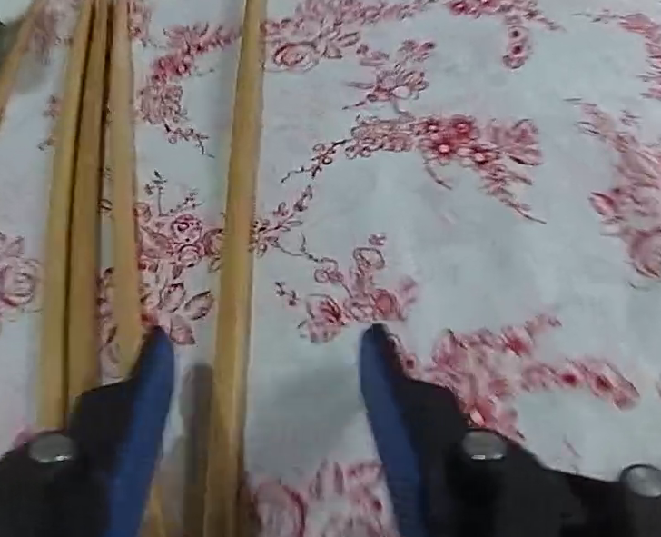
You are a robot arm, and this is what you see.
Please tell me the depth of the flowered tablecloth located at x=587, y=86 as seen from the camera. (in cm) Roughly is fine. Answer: Approx. 18 cm.
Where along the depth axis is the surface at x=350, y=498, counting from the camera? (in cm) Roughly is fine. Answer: Approx. 12 cm.
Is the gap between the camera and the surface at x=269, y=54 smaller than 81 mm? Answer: No.
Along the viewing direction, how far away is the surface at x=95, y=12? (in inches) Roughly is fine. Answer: Approx. 8 in.
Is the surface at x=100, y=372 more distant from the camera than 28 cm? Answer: No.
